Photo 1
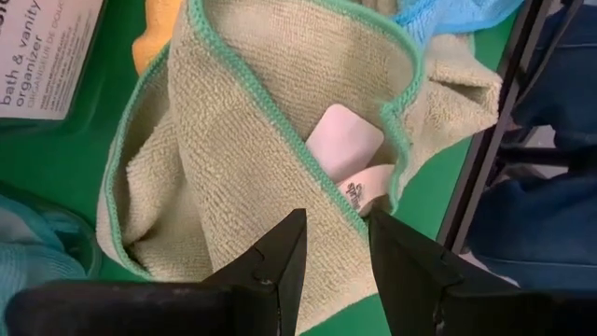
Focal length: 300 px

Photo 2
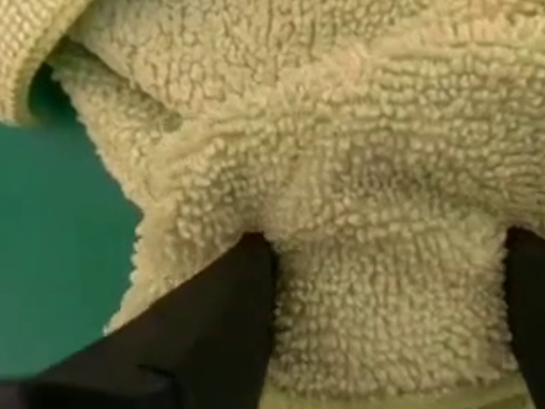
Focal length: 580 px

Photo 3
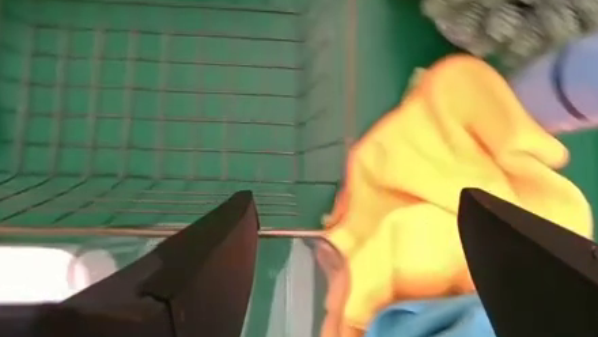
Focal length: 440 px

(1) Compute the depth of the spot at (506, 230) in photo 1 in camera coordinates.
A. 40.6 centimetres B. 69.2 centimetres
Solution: A.
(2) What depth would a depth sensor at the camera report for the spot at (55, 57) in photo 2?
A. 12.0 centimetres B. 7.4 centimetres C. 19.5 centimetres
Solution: A.
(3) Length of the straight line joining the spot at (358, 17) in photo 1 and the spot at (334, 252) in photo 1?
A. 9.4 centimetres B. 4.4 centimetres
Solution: A.
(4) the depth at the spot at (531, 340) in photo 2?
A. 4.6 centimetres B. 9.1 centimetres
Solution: B.
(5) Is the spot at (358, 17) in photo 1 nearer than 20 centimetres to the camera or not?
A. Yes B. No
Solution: A.
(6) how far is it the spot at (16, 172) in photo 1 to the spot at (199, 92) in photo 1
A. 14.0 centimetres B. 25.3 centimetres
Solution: A.
